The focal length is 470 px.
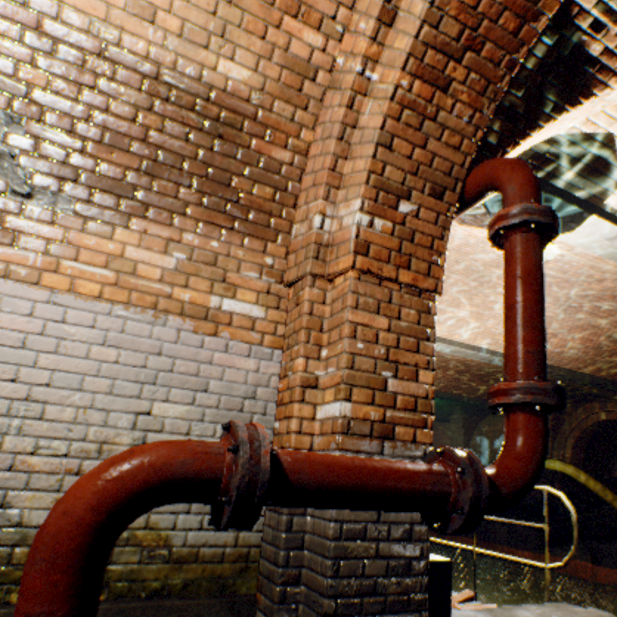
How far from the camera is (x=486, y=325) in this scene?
9.81 m

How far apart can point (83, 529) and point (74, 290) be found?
1805 millimetres

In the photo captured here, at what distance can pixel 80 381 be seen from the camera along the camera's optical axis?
2.77 m

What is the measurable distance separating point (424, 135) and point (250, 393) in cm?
198

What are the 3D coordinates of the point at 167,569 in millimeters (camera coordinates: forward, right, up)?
(2654, -813, -1520)

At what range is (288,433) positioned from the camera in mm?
2818

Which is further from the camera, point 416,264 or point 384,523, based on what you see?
point 416,264

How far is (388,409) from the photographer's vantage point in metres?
2.73

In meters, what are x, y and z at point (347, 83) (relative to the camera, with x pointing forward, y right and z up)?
(3.15, 0.26, 1.39)

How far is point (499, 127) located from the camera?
391 centimetres

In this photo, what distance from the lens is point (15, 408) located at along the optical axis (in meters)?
2.62

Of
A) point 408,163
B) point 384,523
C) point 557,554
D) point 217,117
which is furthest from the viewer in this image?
point 557,554

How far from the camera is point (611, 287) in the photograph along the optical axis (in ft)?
24.8

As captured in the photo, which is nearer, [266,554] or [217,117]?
[266,554]

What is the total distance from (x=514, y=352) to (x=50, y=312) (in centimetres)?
258

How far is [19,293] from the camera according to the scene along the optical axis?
2.78 meters

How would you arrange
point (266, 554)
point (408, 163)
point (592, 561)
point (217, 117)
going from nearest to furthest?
point (266, 554)
point (408, 163)
point (217, 117)
point (592, 561)

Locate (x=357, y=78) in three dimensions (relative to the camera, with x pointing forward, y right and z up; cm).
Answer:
(309, 32, 140)

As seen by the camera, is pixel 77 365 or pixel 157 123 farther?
pixel 157 123

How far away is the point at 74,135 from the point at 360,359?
7.03 ft

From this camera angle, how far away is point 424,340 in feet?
9.77

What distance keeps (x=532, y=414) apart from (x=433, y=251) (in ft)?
4.21

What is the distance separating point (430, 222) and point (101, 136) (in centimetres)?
209
